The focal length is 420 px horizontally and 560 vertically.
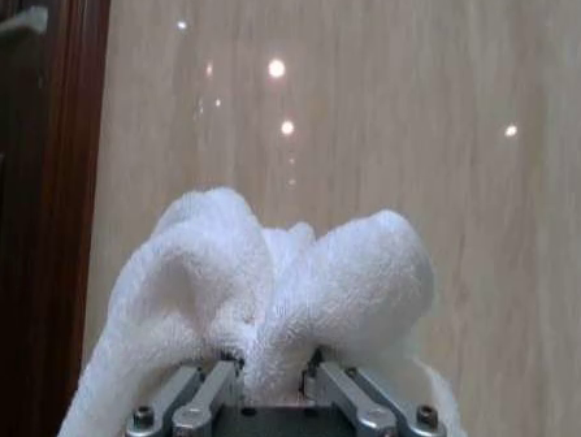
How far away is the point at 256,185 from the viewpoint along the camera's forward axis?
14.42 inches

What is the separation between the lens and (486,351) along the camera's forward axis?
0.354 m

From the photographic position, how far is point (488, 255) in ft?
1.183

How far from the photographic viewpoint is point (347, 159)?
370 millimetres

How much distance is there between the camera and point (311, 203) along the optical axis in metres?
0.367

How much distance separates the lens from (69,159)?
0.353 meters
